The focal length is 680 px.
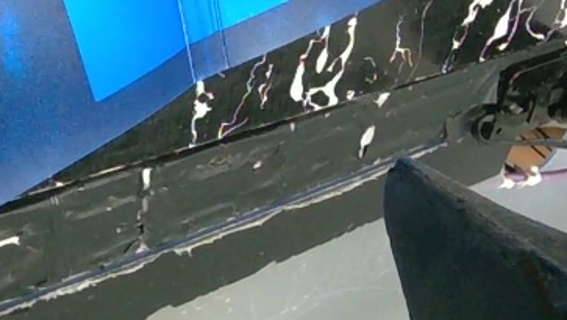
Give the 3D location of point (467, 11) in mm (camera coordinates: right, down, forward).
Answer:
(117, -96, 445)

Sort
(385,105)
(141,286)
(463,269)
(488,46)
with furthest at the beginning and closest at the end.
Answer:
(488,46), (385,105), (141,286), (463,269)

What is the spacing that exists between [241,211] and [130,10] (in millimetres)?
176

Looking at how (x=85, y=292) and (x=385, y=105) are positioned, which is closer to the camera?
(x=85, y=292)

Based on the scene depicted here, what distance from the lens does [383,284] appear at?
608 mm

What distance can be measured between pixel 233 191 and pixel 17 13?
18.8 cm

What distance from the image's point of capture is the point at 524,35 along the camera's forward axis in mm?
505

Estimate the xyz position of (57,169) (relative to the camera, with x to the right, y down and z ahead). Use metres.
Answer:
(-0.105, 0.005, 0.306)

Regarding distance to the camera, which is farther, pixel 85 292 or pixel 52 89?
pixel 85 292

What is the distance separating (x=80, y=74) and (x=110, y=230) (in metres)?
0.11

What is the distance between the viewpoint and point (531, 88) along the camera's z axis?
54.9 cm

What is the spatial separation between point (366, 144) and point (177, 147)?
0.518 ft

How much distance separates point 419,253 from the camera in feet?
0.44

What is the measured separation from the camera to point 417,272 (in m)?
0.14

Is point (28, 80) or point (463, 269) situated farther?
point (28, 80)

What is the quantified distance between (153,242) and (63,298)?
0.192 ft

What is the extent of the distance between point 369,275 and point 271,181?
190mm

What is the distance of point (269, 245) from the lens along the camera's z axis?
0.46 m

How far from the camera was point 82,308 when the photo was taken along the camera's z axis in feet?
1.25

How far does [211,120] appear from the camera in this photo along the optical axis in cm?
35.7

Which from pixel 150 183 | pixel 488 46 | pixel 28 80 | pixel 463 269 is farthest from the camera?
pixel 488 46

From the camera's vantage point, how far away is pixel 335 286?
0.56 metres

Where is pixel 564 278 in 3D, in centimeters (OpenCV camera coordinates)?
(3.3, 1.4, 8.7)
